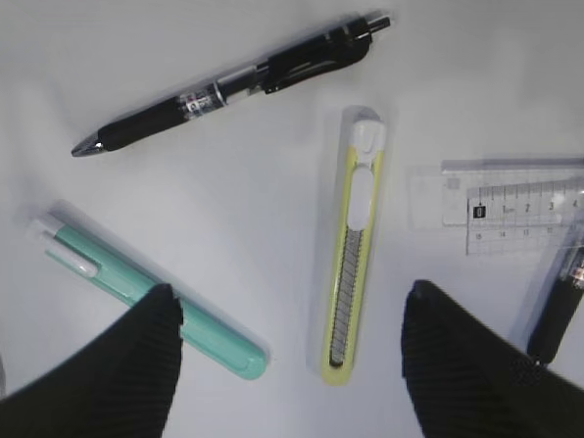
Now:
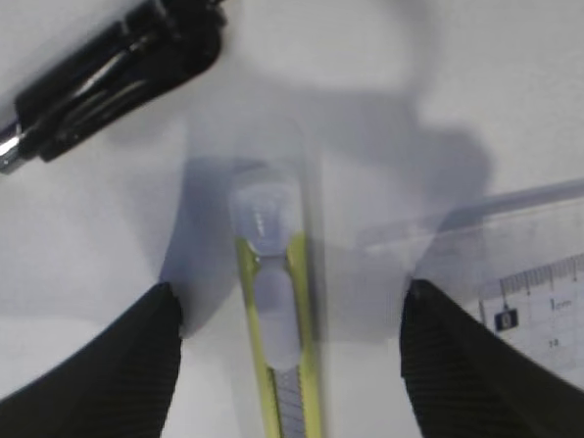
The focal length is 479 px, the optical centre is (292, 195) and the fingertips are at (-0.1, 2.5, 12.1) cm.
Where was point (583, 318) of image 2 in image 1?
[519, 222]
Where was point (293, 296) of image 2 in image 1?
[372, 188]
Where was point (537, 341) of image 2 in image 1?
[493, 230]
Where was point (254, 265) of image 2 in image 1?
[355, 164]
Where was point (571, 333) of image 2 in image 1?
[512, 230]
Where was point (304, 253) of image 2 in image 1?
[382, 163]
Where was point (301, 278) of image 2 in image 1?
[377, 177]
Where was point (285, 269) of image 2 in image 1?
[371, 171]
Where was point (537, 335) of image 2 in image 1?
[494, 226]
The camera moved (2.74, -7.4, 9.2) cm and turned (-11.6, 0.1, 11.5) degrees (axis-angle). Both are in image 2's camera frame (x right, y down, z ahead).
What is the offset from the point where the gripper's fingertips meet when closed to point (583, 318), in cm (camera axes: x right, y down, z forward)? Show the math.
Same point in image 1: (519, 222)
Lens distortion: small
Without the rotation = (519, 222) rotated by (11.6, -0.1, -11.5) degrees = (513, 78)
Shift in y = 78 − 318 = -240 px
Pixels from centre = 78 − 195 = -117 px
Depth = (focal length × move down − pixels from centre × move ahead) ÷ shift = (479 × (-7.4) − (-117) × 9.2) ÷ (-240) = (-3544.6 − (-1076.4)) ÷ (-240) = -2468.2 ÷ (-240) = 10.3 cm
Right of the camera = (x − centre x) × depth ÷ focal length = (583 − 292) × 10.3 ÷ 479 = 6.3 cm
Down from the camera = (y − centre y) × depth ÷ focal length = (318 − 195) × 10.3 ÷ 479 = 2.6 cm
Offset = (right, down, depth) − fingertips = (6.3, 2.6, 10.3) − (-0.1, 2.5, 12.1) = (6.4, 0.1, -1.8) cm
Between the fingers? no
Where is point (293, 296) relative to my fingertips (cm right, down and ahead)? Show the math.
Same point in image 1: (372, 188)
Lens distortion: small
Without the rotation = (372, 188) rotated by (11.6, -0.1, -11.5) degrees = (360, 74)
Shift in y = 74 − 296 = -222 px
Pixels from centre = 74 − 195 = -121 px
Depth = (focal length × move down − pixels from centre × move ahead) ÷ shift = (479 × (-7.4) − (-121) × 9.2) ÷ (-222) = (-3544.6 − (-1113.2)) ÷ (-222) = -2431.4 ÷ (-222) = 11.0 cm
Right of the camera = (x − centre x) × depth ÷ focal length = (293 − 292) × 11.0 ÷ 479 = 0.0 cm
Down from the camera = (y − centre y) × depth ÷ focal length = (296 − 195) × 11.0 ÷ 479 = 2.3 cm
Offset = (right, down, depth) − fingertips = (0.0, 2.3, 11.0) − (-0.1, 2.5, 12.1) = (0.1, -0.2, -1.1) cm
Between the fingers? yes
